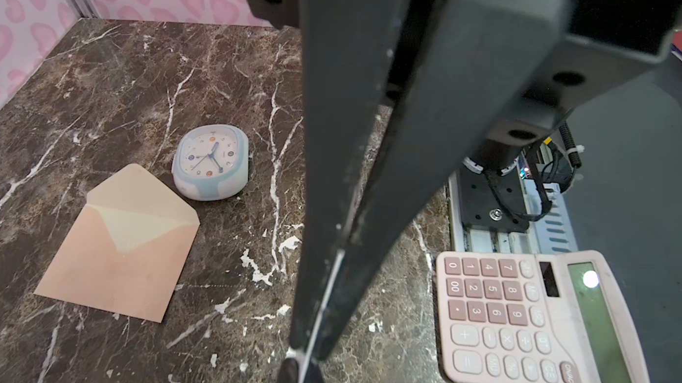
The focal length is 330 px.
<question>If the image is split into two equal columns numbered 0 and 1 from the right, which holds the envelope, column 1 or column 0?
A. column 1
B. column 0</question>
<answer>A.</answer>
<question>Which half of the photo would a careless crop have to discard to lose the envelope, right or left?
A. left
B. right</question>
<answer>A.</answer>
